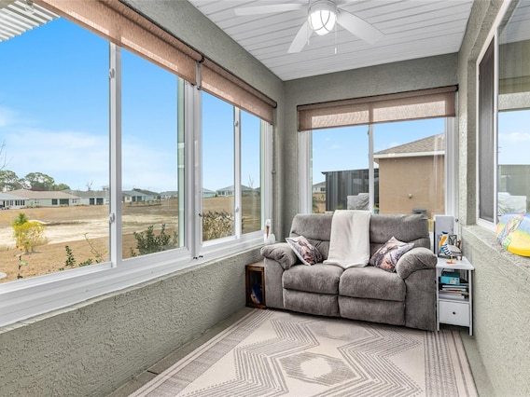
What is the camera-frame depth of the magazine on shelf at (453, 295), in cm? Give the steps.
Edge pixels: (438, 294), (468, 296)
Actual span across the view: about 25.5 cm
Span in the image = sqrt((468 - 438)^2 + (296 - 294)^2) = 30 px
Focal length: about 310 px
Distance from the camera = focal length * actual span / span in the image = 310 * 25.5 / 30 = 263.5 cm
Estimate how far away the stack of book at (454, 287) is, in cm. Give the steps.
Edge pixels: (438, 285), (468, 285)
Actual span across the view: about 26.2 cm
Span in the image = 468 - 438 = 30 px
Distance from the camera = focal length * actual span / span in the image = 310 * 26.2 / 30 = 270.7 cm
